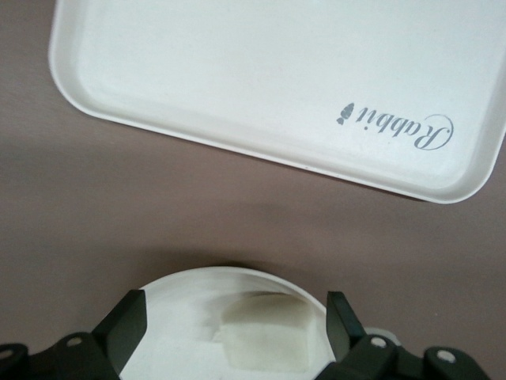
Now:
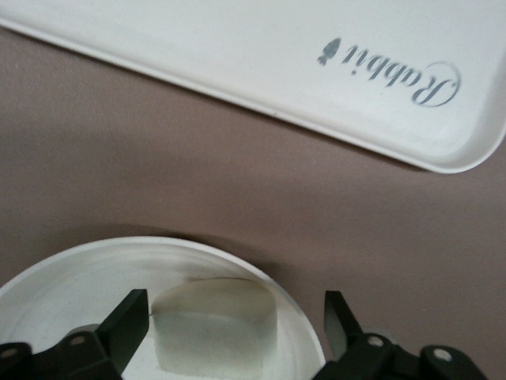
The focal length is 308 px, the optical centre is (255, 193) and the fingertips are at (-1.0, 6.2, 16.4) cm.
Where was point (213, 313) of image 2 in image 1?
[269, 322]
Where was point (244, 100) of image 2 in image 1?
[281, 159]
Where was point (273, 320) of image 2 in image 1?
[313, 326]
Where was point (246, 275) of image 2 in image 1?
[288, 291]
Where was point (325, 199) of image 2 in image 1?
[347, 228]
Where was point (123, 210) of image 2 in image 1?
[191, 245]
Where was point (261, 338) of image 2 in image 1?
[305, 340]
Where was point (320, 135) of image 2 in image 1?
[341, 180]
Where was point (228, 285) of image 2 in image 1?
[276, 300]
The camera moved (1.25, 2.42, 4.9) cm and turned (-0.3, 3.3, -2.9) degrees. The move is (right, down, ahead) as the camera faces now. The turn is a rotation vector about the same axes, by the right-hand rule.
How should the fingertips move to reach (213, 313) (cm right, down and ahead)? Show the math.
Match in image 1: (269, 322)
Lens distortion: small
Without the rotation = (269, 322) rotated by (0.3, -3.3, 2.9) degrees = (245, 320)
Disparity in x = 245 - 213 = 32 px
Pixels from centre = 245 - 255 = -10 px
Depth = (focal length × move right - pixels from centre × move ahead) / disparity = (308 × 1.25 - (-10) × 4.9) / 32 = (385 - (-49)) / 32 = 434 / 32 = 13.6 cm
Right of the camera = (x - centre x) × depth / focal length = (213 - 255) × 13.6 / 308 = -1.9 cm
Down from the camera = (y - centre y) × depth / focal length = (313 - 193) × 13.6 / 308 = 5.3 cm
Offset = (right, down, depth) - fingertips = (-1.9, 5.3, 13.6) - (-1.0, 6.2, 16.4) = (-0.9, -0.9, -2.8) cm
If I closed now, would that point be between the fingertips? maybe
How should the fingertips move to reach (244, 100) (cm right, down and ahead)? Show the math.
Match in image 1: (281, 159)
Lens distortion: small
Without the rotation = (281, 159) rotated by (0.3, -3.3, 2.9) degrees = (265, 158)
Disparity in y = 158 - 100 = 58 px
Pixels from centre = 158 - 193 = -35 px
Depth = (focal length × move down - pixels from centre × move ahead) / disparity = (308 × 2.42 - (-35) × 4.9) / 58 = (745.36 - (-171.5)) / 58 = 916.86 / 58 = 15.8 cm
Right of the camera = (x - centre x) × depth / focal length = (244 - 255) × 15.8 / 308 = -0.6 cm
Down from the camera = (y - centre y) × depth / focal length = (100 - 193) × 15.8 / 308 = -4.8 cm
Offset = (right, down, depth) - fingertips = (-0.6, -4.8, 15.8) - (-1.0, 6.2, 16.4) = (0.4, -11.0, -0.6) cm
If I closed now, would that point be between the fingertips? no
